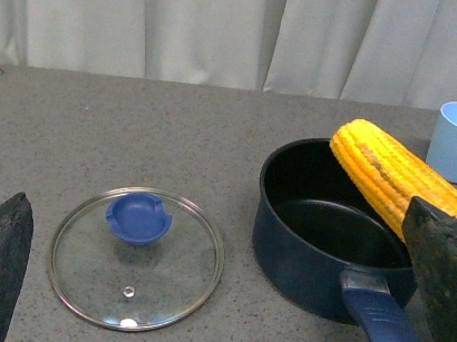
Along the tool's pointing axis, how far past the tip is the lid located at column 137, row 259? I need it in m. Roughly 0.231 m ahead of the tips.
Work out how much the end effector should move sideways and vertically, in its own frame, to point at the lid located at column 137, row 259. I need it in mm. It's 44 mm left and 258 mm down.
